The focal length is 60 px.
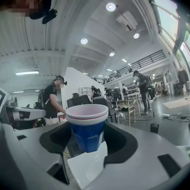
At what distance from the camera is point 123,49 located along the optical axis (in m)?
4.513

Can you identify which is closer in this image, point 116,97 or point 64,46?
point 64,46

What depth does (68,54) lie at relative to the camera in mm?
1457

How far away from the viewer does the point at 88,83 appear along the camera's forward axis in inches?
177.51

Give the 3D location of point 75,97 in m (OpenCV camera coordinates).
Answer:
(-0.691, 0.086, 1.868)

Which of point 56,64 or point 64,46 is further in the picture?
point 56,64

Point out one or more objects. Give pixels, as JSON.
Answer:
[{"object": "cup", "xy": [88, 126]}]

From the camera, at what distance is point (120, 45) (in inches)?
164.79

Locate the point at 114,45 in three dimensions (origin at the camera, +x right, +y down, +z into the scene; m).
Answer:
(1.992, -4.846, 4.280)

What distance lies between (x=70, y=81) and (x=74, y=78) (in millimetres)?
352

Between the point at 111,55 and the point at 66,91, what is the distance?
518.2cm

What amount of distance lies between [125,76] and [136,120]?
484.5 cm

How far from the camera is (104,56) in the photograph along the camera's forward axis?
19.129 ft

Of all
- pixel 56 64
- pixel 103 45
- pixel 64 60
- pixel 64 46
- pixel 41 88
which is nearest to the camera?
pixel 64 46

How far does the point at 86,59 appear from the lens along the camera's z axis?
19.514ft

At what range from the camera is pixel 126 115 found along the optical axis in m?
1.925

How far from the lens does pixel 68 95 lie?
3.099 metres

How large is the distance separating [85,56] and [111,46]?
113.87 inches
